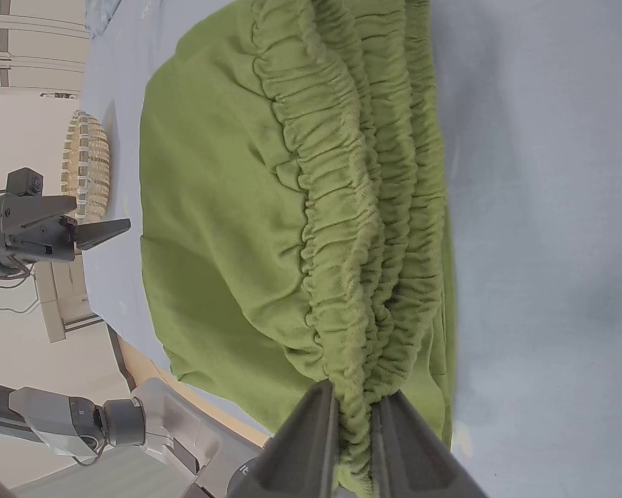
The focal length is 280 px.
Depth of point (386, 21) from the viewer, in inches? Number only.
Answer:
3.3
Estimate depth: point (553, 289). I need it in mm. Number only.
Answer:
86
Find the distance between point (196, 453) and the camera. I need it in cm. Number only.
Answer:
32.7
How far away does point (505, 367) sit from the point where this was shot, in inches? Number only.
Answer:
4.0
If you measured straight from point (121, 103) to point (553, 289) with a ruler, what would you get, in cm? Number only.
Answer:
63.9
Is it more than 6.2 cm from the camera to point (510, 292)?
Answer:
yes
